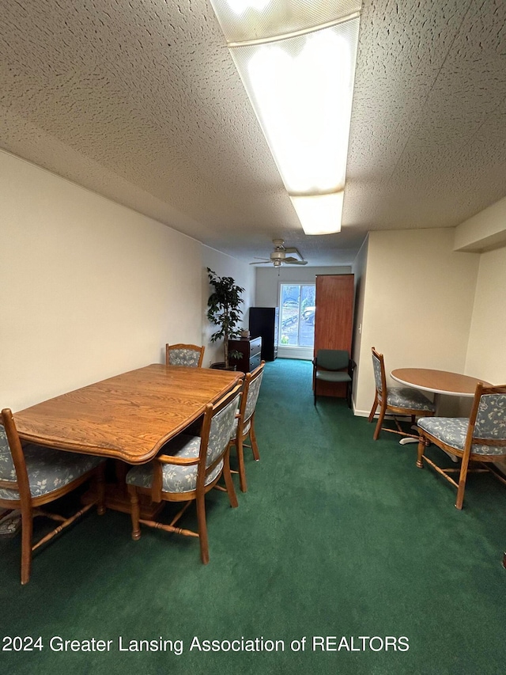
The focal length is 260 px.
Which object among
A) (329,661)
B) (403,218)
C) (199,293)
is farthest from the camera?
(199,293)

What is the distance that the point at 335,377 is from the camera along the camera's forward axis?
378cm

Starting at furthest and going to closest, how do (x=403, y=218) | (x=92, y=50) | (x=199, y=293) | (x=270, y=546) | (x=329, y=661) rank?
(x=199, y=293), (x=403, y=218), (x=270, y=546), (x=329, y=661), (x=92, y=50)

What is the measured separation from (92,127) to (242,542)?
2.51m

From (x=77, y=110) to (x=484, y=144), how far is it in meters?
2.09

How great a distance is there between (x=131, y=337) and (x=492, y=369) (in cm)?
366

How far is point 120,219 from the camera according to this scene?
246cm

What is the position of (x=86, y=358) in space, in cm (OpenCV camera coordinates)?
(-142, 18, 218)

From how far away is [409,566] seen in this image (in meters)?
1.47

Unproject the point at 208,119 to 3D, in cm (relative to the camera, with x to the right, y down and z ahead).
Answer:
(-22, -106, 125)

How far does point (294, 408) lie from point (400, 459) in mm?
1466

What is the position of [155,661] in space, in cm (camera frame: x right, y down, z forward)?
(-40, 134, 106)

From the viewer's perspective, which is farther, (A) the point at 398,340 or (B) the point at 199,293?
(B) the point at 199,293

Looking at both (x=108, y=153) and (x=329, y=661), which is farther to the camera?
(x=108, y=153)

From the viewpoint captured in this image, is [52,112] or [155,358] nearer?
[52,112]

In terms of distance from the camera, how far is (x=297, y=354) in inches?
271

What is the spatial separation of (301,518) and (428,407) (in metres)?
1.77

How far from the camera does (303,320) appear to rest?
6828 mm

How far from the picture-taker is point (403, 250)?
310cm

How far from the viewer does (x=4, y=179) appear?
1.59 m

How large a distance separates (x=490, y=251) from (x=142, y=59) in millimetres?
3399

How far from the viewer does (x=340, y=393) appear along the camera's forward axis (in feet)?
13.7

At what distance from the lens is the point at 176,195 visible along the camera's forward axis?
7.20 feet
